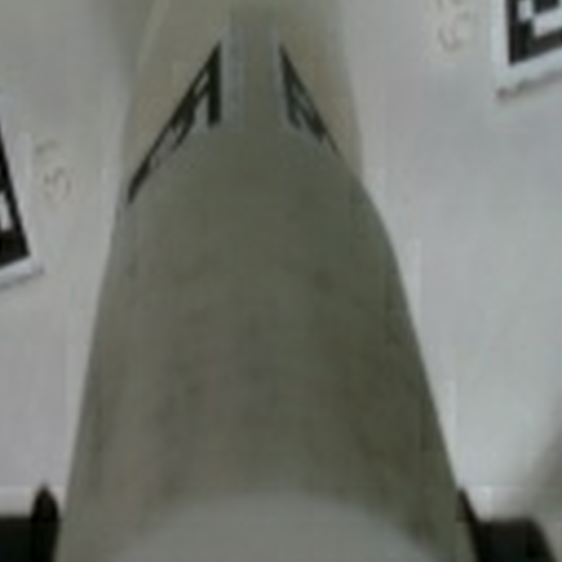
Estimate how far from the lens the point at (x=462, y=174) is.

6.0 in

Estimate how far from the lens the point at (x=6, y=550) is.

3.4 in

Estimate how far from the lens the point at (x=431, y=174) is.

6.0 in

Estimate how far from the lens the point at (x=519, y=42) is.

5.7 in

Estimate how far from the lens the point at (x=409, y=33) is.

5.7 in

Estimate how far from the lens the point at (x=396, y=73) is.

5.7 in

